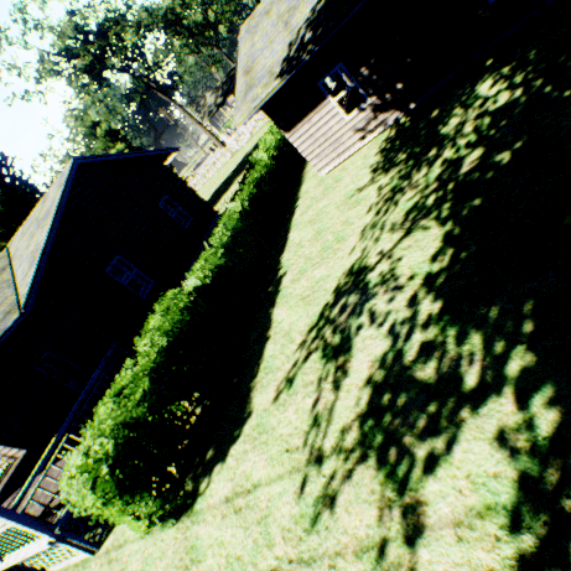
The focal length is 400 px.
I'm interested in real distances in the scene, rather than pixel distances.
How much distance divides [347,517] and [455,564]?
4.91 ft

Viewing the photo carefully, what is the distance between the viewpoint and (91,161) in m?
14.9

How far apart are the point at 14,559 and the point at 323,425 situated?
8.49 metres

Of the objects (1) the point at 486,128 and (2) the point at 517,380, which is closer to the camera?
(2) the point at 517,380

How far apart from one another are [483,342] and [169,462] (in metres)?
6.16

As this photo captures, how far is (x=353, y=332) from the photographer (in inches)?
293

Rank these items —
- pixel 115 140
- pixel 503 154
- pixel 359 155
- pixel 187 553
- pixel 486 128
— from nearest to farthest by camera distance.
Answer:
pixel 187 553
pixel 503 154
pixel 486 128
pixel 359 155
pixel 115 140

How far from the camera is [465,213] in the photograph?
7.24 m

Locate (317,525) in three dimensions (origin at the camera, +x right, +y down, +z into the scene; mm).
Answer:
(442, 3175, 5323)

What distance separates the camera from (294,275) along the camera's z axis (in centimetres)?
1113

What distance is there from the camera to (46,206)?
46.2 ft

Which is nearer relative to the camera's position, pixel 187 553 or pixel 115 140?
pixel 187 553

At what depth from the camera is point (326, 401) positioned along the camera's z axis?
266 inches

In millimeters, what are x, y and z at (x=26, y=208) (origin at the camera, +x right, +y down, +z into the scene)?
(-16730, -5037, 26226)

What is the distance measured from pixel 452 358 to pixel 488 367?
0.55m

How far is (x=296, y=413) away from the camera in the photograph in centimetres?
715

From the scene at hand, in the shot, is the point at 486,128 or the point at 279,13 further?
the point at 279,13

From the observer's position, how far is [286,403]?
7.57 m

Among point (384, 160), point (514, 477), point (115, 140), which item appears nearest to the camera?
point (514, 477)

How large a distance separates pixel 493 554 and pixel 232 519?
4268 millimetres

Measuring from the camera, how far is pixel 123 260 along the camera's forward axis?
14.2 metres

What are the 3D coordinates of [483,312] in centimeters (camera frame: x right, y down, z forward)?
(281, 38, 550)

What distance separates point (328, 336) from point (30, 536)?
26.2 feet
